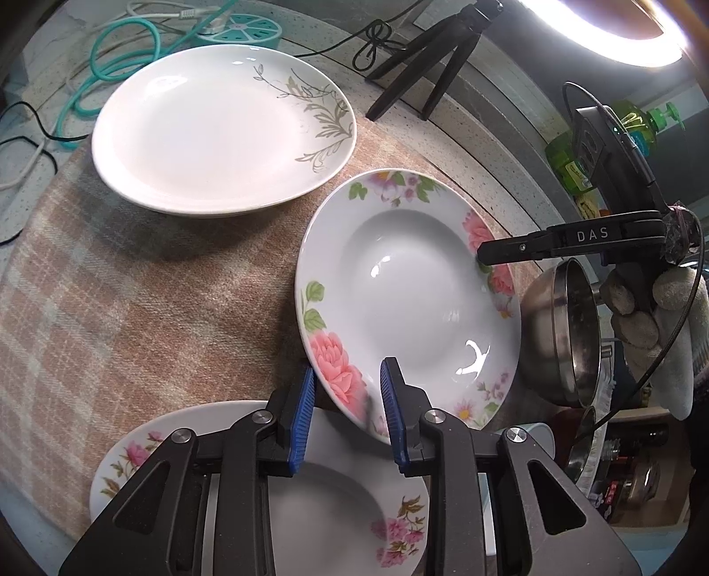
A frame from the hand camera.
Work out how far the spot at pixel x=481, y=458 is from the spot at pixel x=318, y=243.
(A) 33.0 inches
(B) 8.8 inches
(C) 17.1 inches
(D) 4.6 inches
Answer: D
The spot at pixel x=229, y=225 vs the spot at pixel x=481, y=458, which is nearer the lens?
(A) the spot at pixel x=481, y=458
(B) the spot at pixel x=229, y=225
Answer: A
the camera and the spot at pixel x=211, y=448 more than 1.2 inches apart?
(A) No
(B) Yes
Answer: B
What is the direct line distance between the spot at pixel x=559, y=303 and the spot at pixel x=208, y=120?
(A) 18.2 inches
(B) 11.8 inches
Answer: B
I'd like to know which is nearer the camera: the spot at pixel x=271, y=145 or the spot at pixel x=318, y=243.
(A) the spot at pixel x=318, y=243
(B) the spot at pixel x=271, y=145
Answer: A
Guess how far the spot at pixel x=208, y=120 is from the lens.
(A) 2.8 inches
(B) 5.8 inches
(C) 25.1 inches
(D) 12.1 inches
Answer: B
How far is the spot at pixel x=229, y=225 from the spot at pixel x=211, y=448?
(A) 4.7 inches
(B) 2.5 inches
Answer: A
